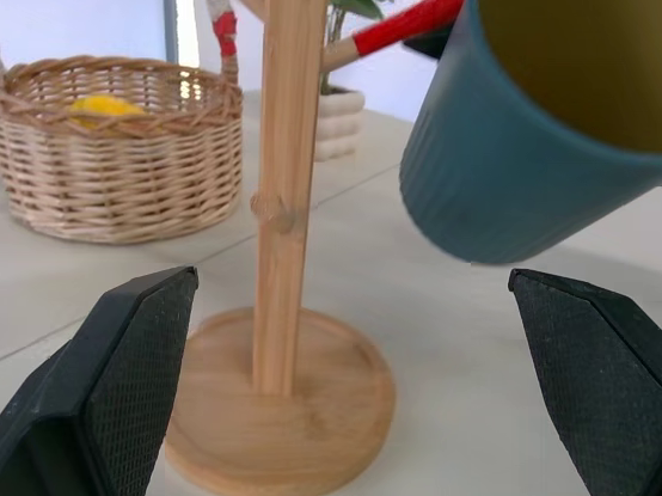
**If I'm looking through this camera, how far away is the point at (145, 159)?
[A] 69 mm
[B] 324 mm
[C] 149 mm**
[B]

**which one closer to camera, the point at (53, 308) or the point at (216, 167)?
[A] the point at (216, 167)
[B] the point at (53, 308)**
[B]

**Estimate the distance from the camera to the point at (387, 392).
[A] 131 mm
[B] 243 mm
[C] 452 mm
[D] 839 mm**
[B]

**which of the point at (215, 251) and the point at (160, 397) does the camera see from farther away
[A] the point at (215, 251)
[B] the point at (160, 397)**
[A]

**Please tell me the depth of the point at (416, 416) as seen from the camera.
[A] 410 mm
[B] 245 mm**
[B]

